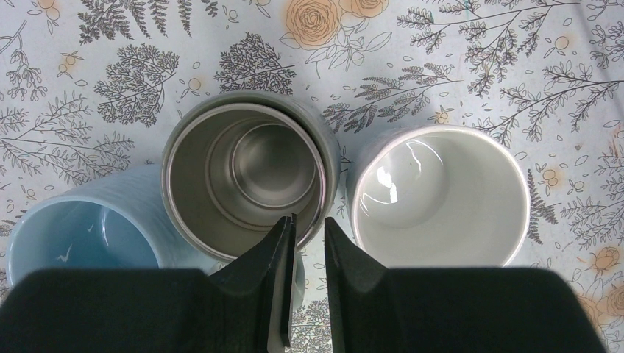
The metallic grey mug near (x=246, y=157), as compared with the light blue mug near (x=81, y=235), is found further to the right in the image.
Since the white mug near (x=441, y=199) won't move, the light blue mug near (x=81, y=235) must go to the right in the image to meet it.
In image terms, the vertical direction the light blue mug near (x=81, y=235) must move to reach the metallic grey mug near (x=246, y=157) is up.
